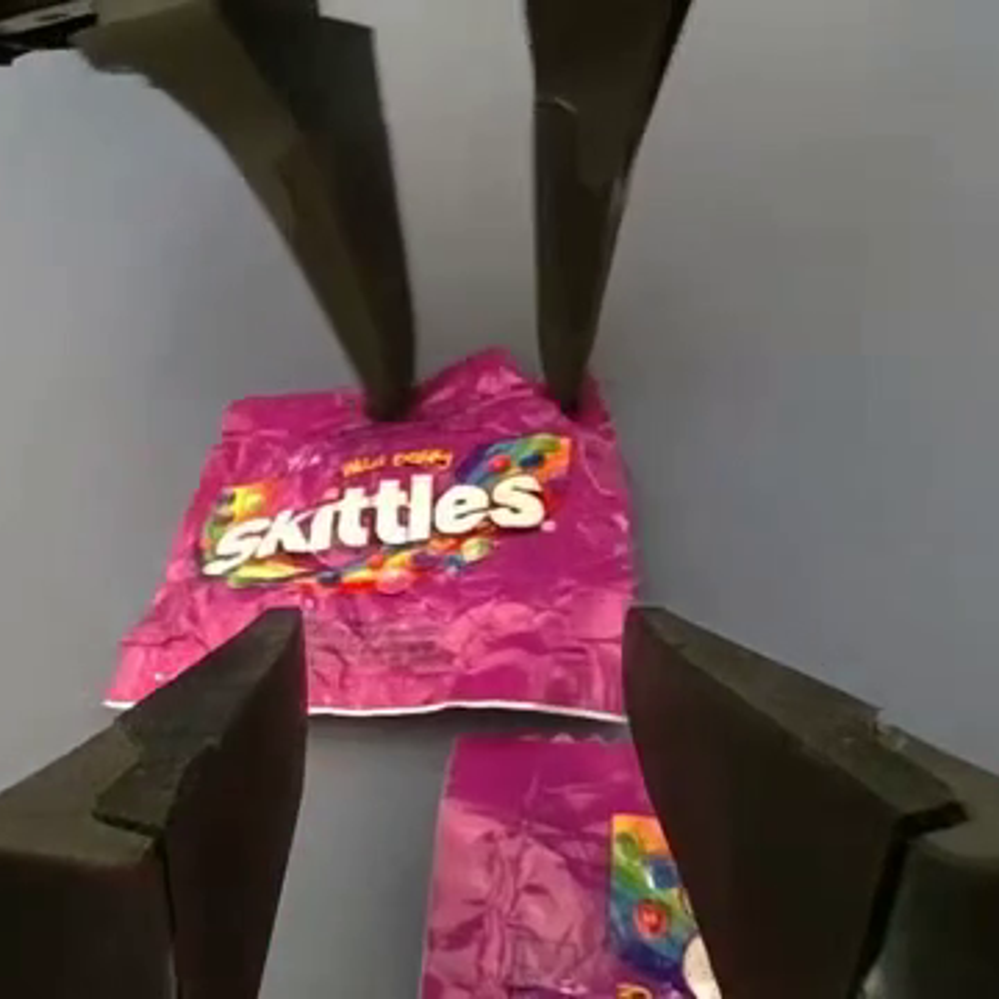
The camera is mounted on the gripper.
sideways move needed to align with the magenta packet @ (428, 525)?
3mm left
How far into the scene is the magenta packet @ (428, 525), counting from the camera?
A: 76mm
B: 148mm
B
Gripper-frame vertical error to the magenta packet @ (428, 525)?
2mm up
